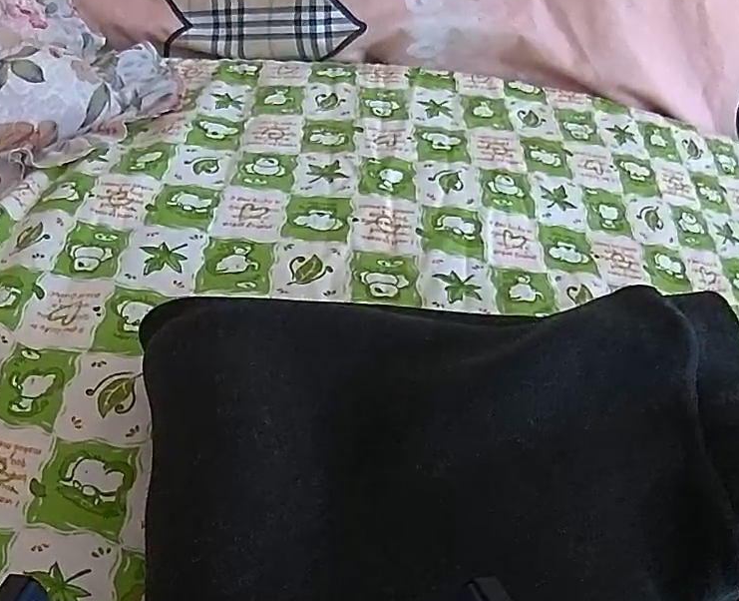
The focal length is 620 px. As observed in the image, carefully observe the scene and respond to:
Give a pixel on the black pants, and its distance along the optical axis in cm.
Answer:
(425, 506), 16.8 cm

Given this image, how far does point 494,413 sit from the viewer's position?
193mm

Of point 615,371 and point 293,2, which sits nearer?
point 615,371

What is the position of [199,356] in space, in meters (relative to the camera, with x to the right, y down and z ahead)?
(-0.056, 0.018, 0.198)

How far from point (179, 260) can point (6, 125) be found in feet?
0.599

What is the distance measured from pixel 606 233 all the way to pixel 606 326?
0.709 ft

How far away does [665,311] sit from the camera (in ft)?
0.731

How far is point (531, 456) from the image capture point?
0.185 meters

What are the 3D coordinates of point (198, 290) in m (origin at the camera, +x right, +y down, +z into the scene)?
(-0.088, -0.007, 0.314)

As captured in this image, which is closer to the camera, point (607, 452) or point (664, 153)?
point (607, 452)

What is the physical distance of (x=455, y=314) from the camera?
24.3cm

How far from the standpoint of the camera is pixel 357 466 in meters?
0.177

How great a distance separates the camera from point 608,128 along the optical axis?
0.493 metres

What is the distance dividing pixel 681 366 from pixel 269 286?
20.4cm

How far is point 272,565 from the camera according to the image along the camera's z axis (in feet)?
0.482

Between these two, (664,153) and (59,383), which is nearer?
(59,383)

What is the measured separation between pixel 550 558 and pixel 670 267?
1.017ft

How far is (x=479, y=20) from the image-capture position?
0.495 m
